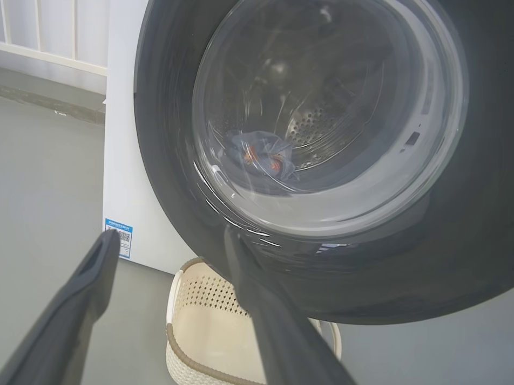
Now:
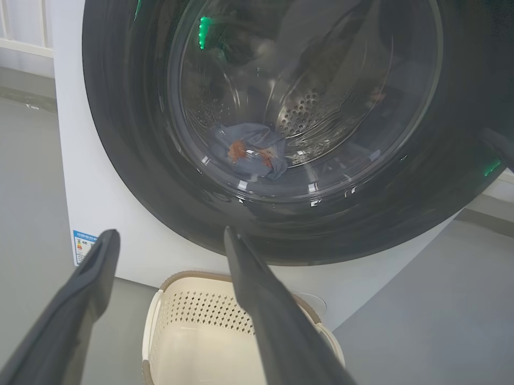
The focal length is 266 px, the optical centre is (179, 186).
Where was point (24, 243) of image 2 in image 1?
[58, 231]
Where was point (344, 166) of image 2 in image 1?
[340, 168]
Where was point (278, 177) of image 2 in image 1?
[286, 178]
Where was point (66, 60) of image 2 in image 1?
[117, 76]
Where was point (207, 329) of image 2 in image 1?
[218, 312]
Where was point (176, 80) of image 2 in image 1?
[203, 94]
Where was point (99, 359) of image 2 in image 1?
[125, 330]
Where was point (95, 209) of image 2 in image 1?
[126, 201]
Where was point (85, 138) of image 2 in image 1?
[125, 139]
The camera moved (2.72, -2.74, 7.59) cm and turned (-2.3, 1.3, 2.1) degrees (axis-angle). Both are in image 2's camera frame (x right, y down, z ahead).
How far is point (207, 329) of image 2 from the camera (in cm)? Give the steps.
Match in image 1: (218, 312)
Lens distortion: small
Without the rotation = (218, 312) rotated by (2.3, -1.3, -2.1) degrees = (216, 297)
Parallax in y = 297 - 329 = -32 px
Pixels from centre = 297 - 186 = 111 px
Depth = (focal length * move down - pixels from centre * move ahead) / parallax = (266 * (-2.74) - 111 * 7.59) / (-32) = (-728.84 - 842.49) / (-32) = -1571.33 / (-32) = 49.1 cm
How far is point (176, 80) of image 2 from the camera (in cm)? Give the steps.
Match in image 1: (203, 94)
Lens distortion: small
Without the rotation = (203, 94) rotated by (2.3, -1.3, -2.1) degrees = (194, 81)
Parallax in x = 194 - 176 = 18 px
Pixels from centre = 194 - 179 = 15 px
Depth = (focal length * move right - pixels from centre * move ahead) / parallax = (266 * 2.72 - 15 * 7.59) / 18 = (723.52 - 113.85) / 18 = 609.67 / 18 = 33.9 cm
